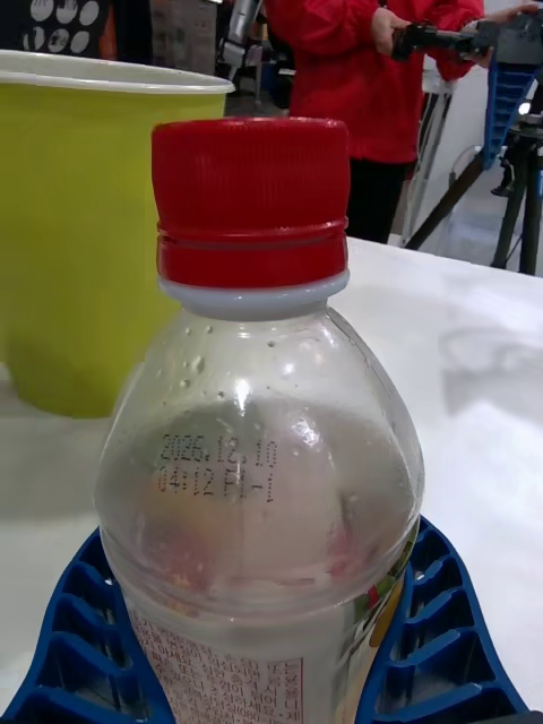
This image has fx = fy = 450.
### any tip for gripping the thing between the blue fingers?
Grip gently, thin plastic can crush.

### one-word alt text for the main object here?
Bottle

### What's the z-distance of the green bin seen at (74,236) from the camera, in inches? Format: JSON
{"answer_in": 10.0}

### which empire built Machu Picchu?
Machu Picchu was built by the Inca Empire in the 15th century.

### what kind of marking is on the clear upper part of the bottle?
There are two lines of dark dot-printed characters, the top one looking like a date.

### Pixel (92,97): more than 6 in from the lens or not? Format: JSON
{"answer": true}

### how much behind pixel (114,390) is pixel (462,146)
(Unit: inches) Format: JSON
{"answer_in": 74.2}

